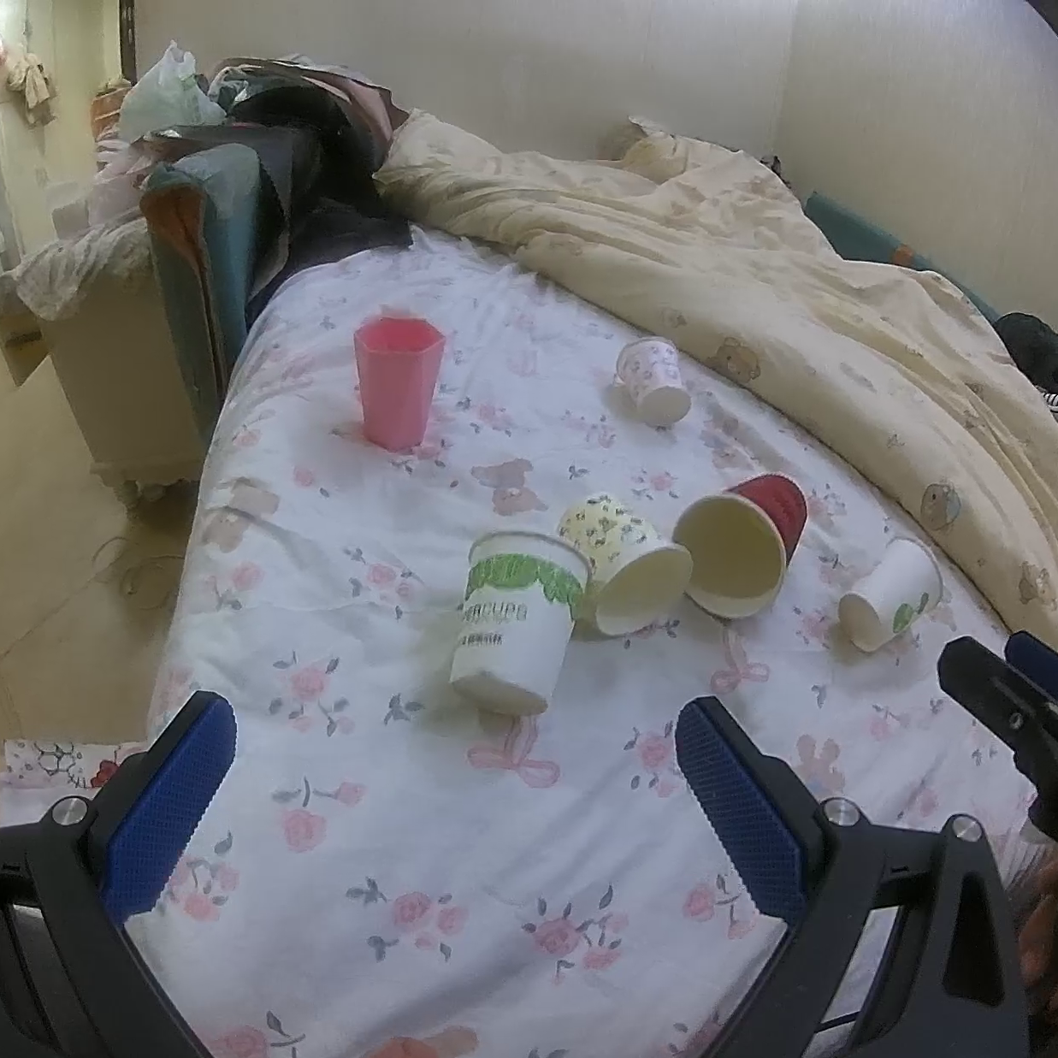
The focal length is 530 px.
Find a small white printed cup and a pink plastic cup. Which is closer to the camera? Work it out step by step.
Small white printed cup: at (638, 573), depth ≈ 28.8 cm
Pink plastic cup: at (396, 349), depth ≈ 39.2 cm
Depths: 28.8 < 39.2
Answer: small white printed cup
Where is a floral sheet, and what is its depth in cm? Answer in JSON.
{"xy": [529, 897], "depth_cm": 20.9}
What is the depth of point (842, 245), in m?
0.95
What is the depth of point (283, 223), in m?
0.51
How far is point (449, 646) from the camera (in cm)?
30.7
